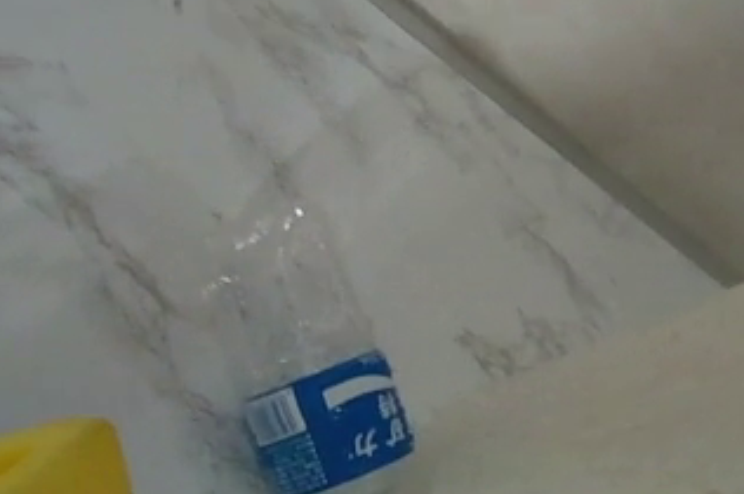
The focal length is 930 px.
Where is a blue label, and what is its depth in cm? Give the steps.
Position in the image: (335, 424)
Endpoints: (259, 455), (399, 400)
Apparent span = √((399 − 259)² + (455 − 400)²) = 150 px
Real span ≈ 6.2 cm
Depth = focal length × real span ÷ apparent span = 930 × 6.2 ÷ 150 = 38.4 cm
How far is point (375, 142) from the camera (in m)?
0.521
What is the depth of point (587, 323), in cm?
58.5
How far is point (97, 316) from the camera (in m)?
0.383
